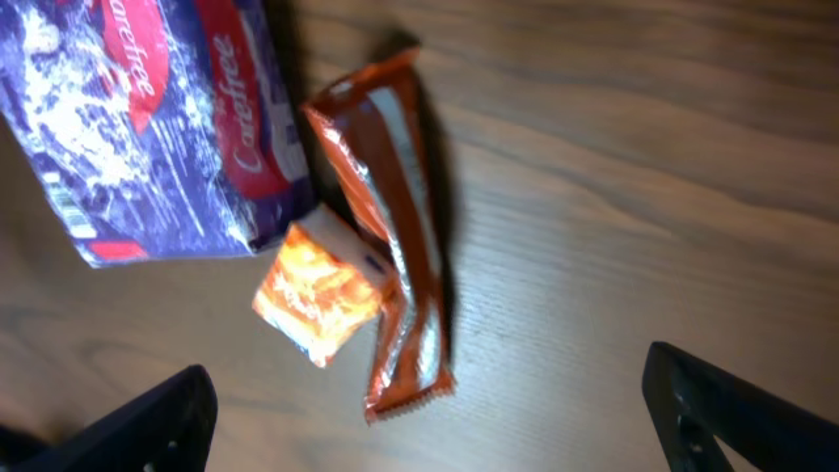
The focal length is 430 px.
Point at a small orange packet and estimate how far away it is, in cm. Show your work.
Position in the image: (328, 287)
Endpoints: (281, 249), (362, 323)
Size in pixels = sqrt((362 - 281)^2 + (323 - 249)^2) = 110 px
Real size ≈ 5.1 cm
Distance = focal length * real size / size in pixels = 430 * 5.1 / 110 = 19.9 cm
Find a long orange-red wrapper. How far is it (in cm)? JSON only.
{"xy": [362, 112], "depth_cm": 16.4}
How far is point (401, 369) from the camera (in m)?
0.20
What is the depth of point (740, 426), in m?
0.07
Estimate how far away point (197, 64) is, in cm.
15.3
